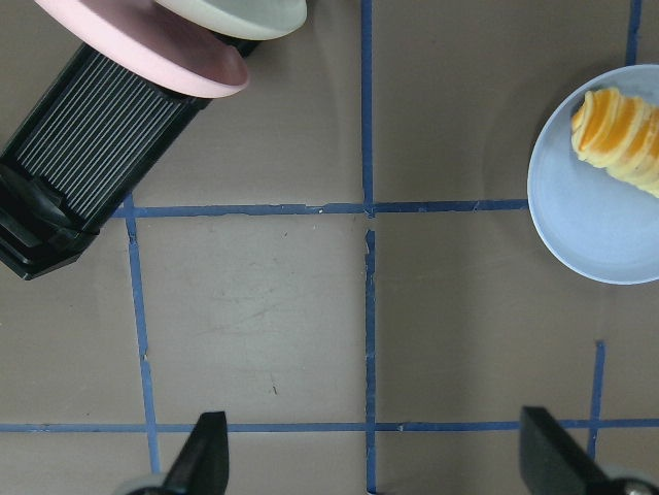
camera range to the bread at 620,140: 411 mm
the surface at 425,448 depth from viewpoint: 525 mm
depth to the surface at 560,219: 462 mm
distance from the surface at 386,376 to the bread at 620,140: 314 mm
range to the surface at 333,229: 479 mm
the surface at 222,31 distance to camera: 311 mm
